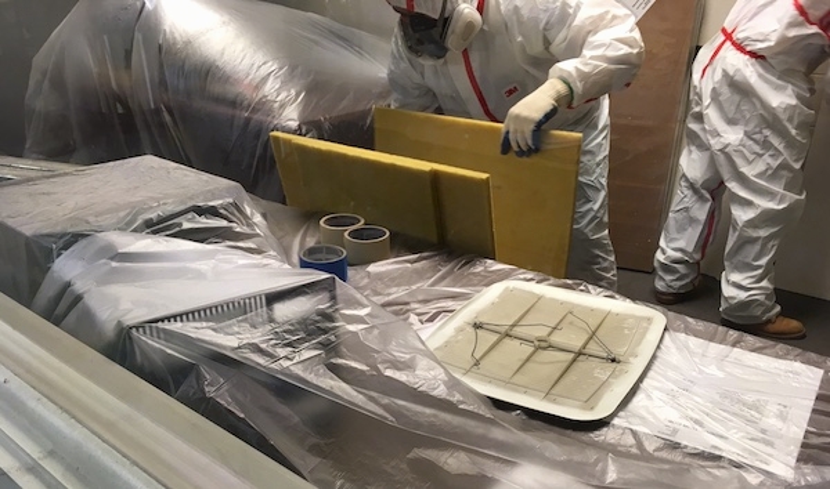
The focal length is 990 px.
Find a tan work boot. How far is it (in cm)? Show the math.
Position in the image: (771, 328)
Endpoints: (721, 323), (805, 330)
Size in pixels = sqrt((805 - 721)**2 + (330 - 323)**2) = 84 px
Physical size ~ 32.2 cm
Depth = focal length * physical size / size in pixels = 990 * 32.2 / 84 = 379.5 cm
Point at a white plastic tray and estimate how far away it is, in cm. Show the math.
Position in the image: (551, 347)
Endpoints: (426, 339), (653, 352)
Size in pixels = sqrt((653 - 426)**2 + (352 - 339)**2) = 227 px
Physical size ~ 48.8 cm
Depth = focal length * physical size / size in pixels = 990 * 48.8 / 227 = 212.8 cm
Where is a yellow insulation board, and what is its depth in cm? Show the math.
Position in the image: (388, 191)
Endpoints: (274, 155), (490, 221)
Size in pixels = sqrt((490 - 274)**2 + (221 - 155)**2) = 226 px
Physical size ~ 59.3 cm
Depth = focal length * physical size / size in pixels = 990 * 59.3 / 226 = 259.8 cm
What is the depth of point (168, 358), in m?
1.810
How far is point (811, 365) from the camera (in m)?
2.102
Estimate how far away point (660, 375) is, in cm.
206.8
